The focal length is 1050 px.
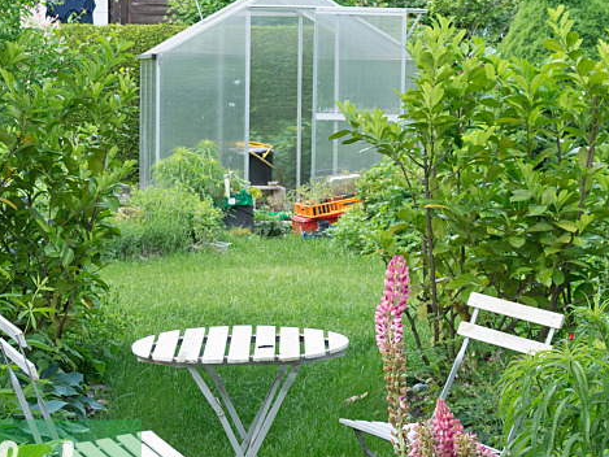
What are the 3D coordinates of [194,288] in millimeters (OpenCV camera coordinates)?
(-914, 501, 8644)

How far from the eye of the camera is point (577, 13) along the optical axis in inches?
447

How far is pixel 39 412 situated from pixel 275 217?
8.37m

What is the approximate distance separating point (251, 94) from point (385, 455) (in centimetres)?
899

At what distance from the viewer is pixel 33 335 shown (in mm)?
5265

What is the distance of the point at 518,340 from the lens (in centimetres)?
380

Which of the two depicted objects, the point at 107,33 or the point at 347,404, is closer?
the point at 347,404

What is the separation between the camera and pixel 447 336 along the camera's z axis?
5.65 m

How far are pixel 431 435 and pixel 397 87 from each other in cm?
1282

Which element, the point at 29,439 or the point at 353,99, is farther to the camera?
the point at 353,99

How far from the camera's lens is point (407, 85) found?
1459 centimetres

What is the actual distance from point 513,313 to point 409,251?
6.92ft

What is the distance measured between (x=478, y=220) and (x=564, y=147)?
575 mm

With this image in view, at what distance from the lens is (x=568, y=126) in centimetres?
511

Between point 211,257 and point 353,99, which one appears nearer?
point 211,257

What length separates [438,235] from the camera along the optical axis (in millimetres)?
5241

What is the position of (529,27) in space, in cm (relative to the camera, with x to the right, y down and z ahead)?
(242, -216, 1156)

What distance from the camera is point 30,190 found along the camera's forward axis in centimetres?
558

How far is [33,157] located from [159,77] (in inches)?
284

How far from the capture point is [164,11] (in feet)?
69.9

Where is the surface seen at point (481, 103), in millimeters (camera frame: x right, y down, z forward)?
(850, -600, 5124)

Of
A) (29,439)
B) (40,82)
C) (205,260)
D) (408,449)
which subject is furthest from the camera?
(205,260)

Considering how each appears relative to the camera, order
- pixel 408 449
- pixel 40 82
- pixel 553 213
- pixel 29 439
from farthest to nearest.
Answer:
pixel 40 82
pixel 553 213
pixel 29 439
pixel 408 449
